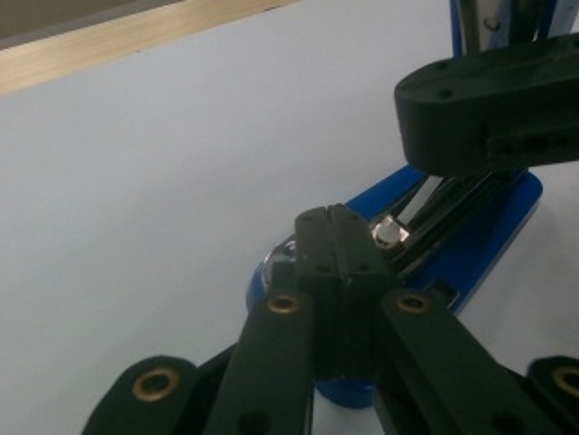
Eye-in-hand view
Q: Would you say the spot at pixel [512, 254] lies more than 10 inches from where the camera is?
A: No
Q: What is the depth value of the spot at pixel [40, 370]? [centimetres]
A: About 11.8 centimetres
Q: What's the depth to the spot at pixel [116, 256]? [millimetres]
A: About 146 millimetres
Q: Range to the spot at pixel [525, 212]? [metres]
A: About 0.161 metres
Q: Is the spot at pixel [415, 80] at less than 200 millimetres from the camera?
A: Yes
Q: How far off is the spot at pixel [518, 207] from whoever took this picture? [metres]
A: About 0.160 metres
